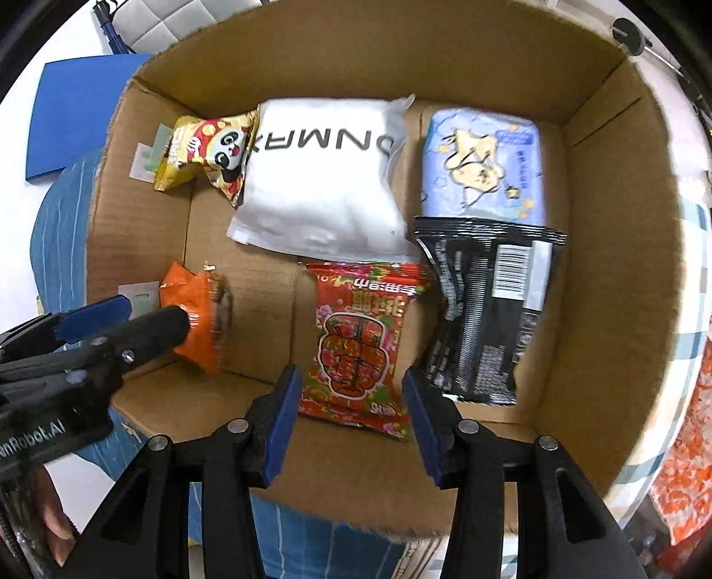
Question: Say which is more distant from the camera: the spot at pixel (353, 491) or the spot at pixel (395, 180).
Answer: the spot at pixel (395, 180)

Question: Say the depth of the spot at pixel (270, 193). I need it in centimeters.
Answer: 16.2 centimeters

Question: Compute the depth of the spot at pixel (265, 472) in camera coordinates. I need it in centimeters.
Answer: 6.2 centimeters

Question: how much farther is the spot at pixel (564, 313) compared to the spot at pixel (374, 486)
I need it in centimeters.
Answer: 4.9 centimeters

Question: Estimate how far from the lens the spot at pixel (359, 325) is. I need it in centimeters.
Answer: 18.7 centimeters

Question: Based on this photo, what's the distance between the spot at pixel (374, 486) and the spot at pixel (353, 491) in centimeters?
Answer: 1.2 centimeters

